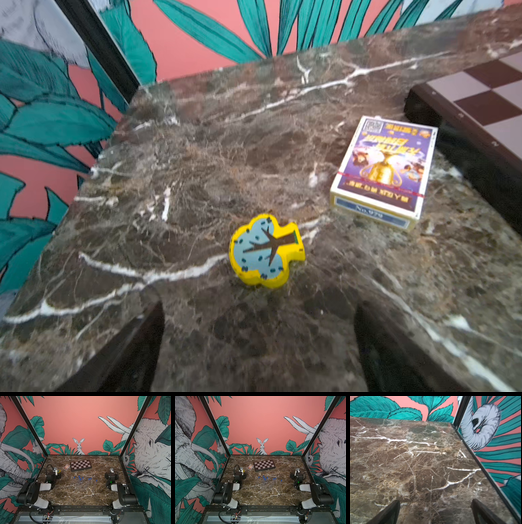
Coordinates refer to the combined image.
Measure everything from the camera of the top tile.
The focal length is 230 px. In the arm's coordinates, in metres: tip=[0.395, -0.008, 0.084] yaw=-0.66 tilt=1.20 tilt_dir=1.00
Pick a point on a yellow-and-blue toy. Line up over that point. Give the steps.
Yellow-and-blue toy: pixel (266, 255)
Where the gripper would land: (278, 339)
Offset right in the picture ≈ -0.004 m
Offset up in the picture ≈ 0.046 m
Picture right, in the arm's axes = (cos(yaw), sin(yaw)) = (cos(-0.66), sin(-0.66)) = (0.790, -0.613)
Picture up, in the arm's axes = (-sin(yaw), cos(yaw)) = (0.613, 0.790)
Move = offset right * picture right + offset up * picture up = -0.004 * (0.790, -0.613) + 0.046 * (0.613, 0.790) = (0.025, 0.039) m
New position = tip + move = (0.395, -0.008) + (0.025, 0.039) = (0.420, 0.031) m
Distance to move = sqrt(0.025^2 + 0.039^2) = 0.046 m
Lined up before moving (within 0.02 m)? 0.046 >= 0.02, so no
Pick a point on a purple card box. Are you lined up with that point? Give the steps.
Purple card box: pixel (383, 169)
Where the gripper would land: (278, 339)
Offset right in the picture ≈ 0.092 m
Offset up in the picture ≈ 0.100 m
Picture right, in the arm's axes = (cos(yaw), sin(yaw)) = (cos(-0.66), sin(-0.66)) = (0.790, -0.613)
Picture up, in the arm's axes = (-sin(yaw), cos(yaw)) = (0.613, 0.790)
Move = offset right * picture right + offset up * picture up = 0.092 * (0.790, -0.613) + 0.100 * (0.613, 0.790) = (0.134, 0.023) m
New position = tip + move = (0.395, -0.008) + (0.134, 0.023) = (0.529, 0.015) m
Distance to move = sqrt(0.134^2 + 0.023^2) = 0.136 m
Lined up (within 0.02 m)? 0.136 >= 0.02, so no
